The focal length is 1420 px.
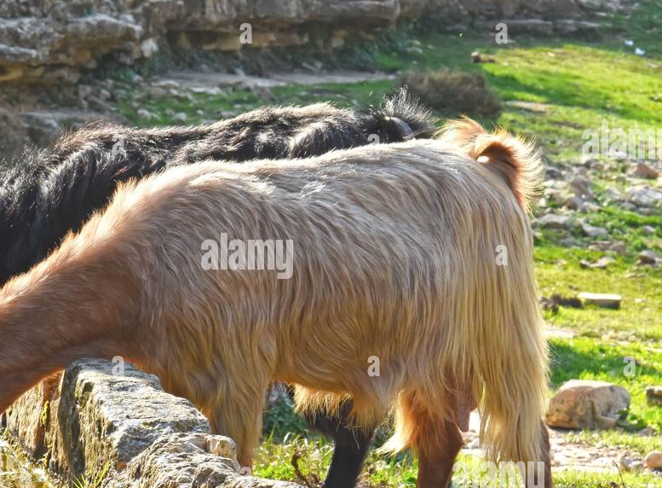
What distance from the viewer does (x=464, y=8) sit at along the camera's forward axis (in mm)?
25858

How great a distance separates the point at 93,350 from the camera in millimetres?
5900

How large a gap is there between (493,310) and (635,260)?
9.20 m

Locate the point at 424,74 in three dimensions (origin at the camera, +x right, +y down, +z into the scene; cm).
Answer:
(133, -240, 2040)

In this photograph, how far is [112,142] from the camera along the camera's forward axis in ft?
26.2

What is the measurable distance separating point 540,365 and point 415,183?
1.01 metres

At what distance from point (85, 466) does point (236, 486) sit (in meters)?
1.58

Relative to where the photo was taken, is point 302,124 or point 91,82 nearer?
point 302,124

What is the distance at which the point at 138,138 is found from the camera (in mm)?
8008

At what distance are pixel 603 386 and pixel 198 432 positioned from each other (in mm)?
4834

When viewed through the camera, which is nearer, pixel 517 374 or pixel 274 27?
pixel 517 374

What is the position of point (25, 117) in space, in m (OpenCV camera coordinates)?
(-3.53, -1.46, 16.27)

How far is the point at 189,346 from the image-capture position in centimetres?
574

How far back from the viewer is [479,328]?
6.21m

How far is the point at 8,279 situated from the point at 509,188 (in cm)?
296

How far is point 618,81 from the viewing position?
2328cm

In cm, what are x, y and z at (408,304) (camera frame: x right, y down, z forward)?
(32, 25, 598)

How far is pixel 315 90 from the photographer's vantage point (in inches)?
781

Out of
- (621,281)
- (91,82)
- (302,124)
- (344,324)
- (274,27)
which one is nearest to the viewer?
(344,324)

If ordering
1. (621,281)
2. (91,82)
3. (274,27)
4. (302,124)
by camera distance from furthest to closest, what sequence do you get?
(274,27)
(91,82)
(621,281)
(302,124)

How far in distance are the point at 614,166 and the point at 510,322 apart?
12204mm

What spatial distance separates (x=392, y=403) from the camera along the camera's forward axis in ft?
20.4

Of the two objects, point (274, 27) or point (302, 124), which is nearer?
point (302, 124)
